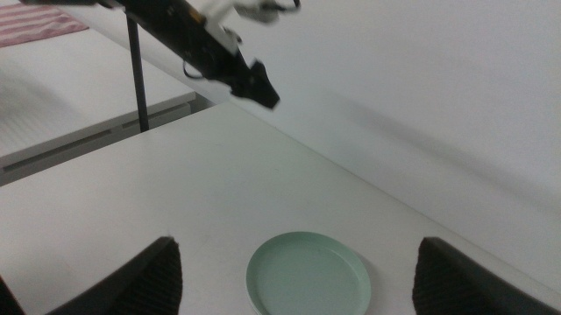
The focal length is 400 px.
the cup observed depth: no cup visible
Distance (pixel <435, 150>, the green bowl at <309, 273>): 29.9 cm
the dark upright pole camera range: 82.8 cm
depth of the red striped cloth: 133.8 cm
